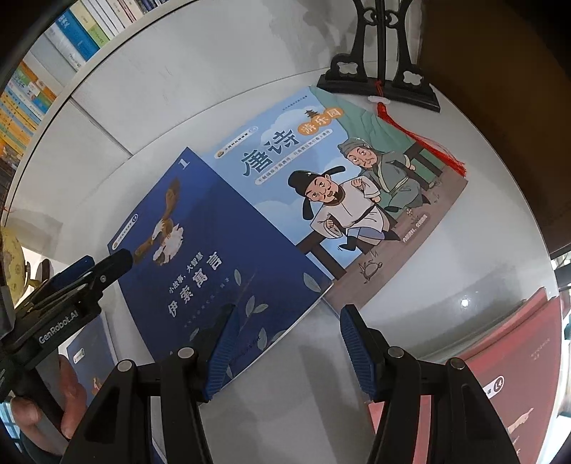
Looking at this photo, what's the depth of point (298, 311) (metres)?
0.140 m.
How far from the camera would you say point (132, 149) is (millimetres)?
267 mm.
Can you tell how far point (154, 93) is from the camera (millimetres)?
201 mm.
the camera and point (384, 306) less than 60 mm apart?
No.
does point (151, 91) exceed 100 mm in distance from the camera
Yes.
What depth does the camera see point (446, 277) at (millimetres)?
135 mm.
